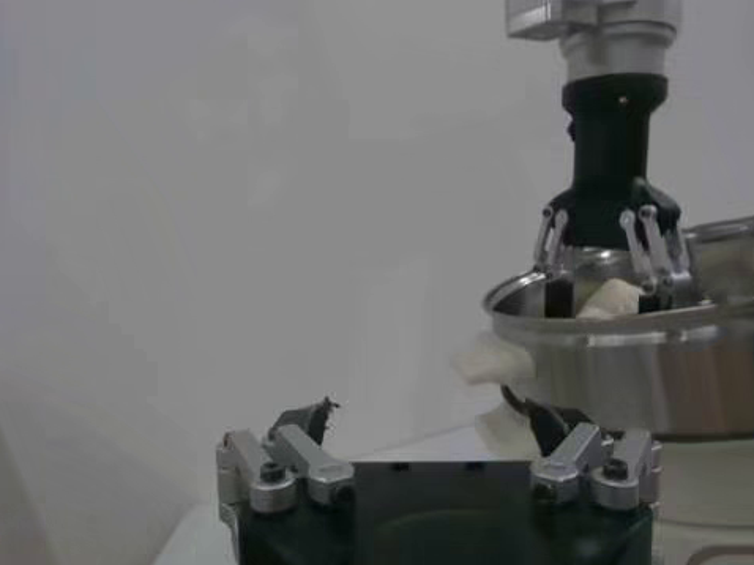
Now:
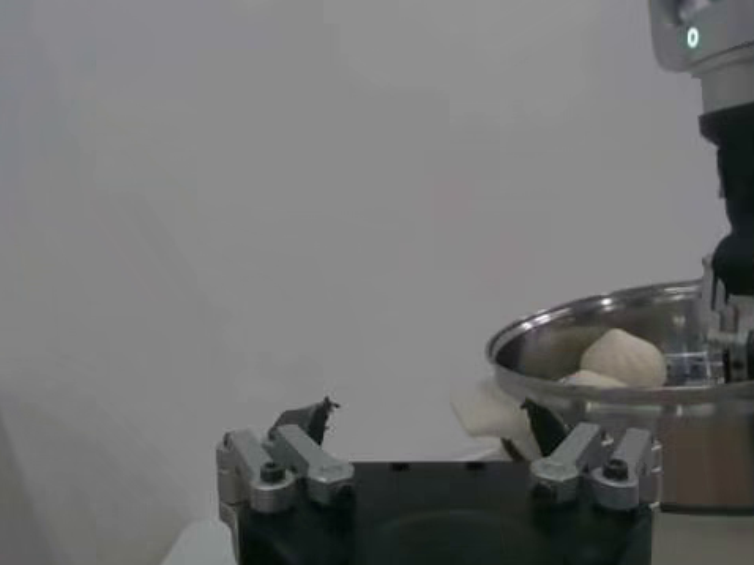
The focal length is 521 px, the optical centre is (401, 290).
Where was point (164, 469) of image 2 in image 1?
[162, 455]
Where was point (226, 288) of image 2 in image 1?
[215, 267]
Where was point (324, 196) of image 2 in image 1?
[311, 169]
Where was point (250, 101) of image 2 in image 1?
[230, 75]
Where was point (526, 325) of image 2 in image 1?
[524, 280]
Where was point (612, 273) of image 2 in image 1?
hidden
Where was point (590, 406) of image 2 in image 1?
[593, 340]
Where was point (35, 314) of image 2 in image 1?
[21, 302]
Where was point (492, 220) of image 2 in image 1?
[483, 187]
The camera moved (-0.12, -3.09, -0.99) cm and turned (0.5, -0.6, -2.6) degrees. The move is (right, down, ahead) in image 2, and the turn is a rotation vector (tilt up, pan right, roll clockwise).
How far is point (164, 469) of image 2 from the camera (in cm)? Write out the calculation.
Same point in image 1: (162, 455)
Lens distortion: small
With the camera's turn undone = (162, 455) rotated by (-0.5, 0.6, 2.6) degrees = (161, 448)
Disparity in y = 448 − 469 = -21 px
Pixels from centre = 448 − 290 = 158 px
Depth = (focal length × move down − pixels from centre × move ahead) / disparity = (521 × (-3.09) − 158 × (-0.99)) / (-21) = (-1609.89 − (-156.42)) / (-21) = -1453.47 / (-21) = 69.2 cm
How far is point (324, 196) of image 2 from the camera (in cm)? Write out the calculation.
Same point in image 1: (311, 169)
Lens distortion: small
With the camera's turn undone = (311, 169) rotated by (-0.5, 0.6, 2.6) degrees = (322, 170)
Disparity in y = 170 − 196 = -26 px
Pixels from centre = 170 − 290 = -120 px
Depth = (focal length × move down − pixels from centre × move ahead) / disparity = (521 × (-3.09) − (-120) × (-0.99)) / (-26) = (-1609.89 − 118.8) / (-26) = -1728.69 / (-26) = 66.5 cm
